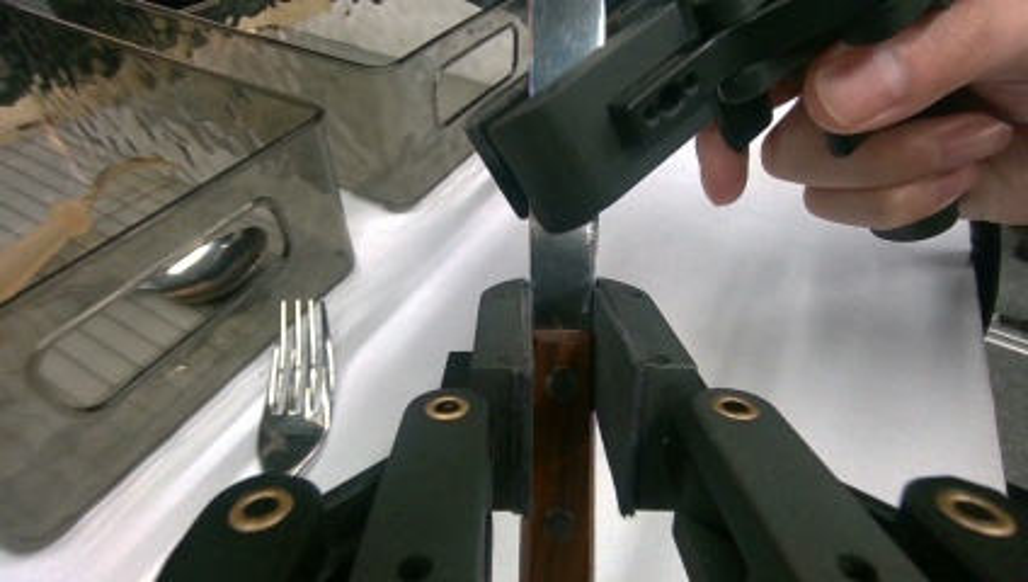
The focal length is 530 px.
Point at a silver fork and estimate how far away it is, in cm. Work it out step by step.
Location: (294, 377)
Opposite edges: (267, 381), (334, 393)
Apparent span = √((334 − 267)² + (393 − 381)²) = 68 px
True span ≈ 2.6 cm
Distance from the camera = focal length × true span ÷ apparent span = 530 × 2.6 ÷ 68 = 20.3 cm
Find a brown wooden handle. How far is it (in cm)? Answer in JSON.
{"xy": [558, 413], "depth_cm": 8.9}
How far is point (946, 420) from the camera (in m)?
0.198
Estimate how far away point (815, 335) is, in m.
0.225
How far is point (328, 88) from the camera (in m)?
0.236
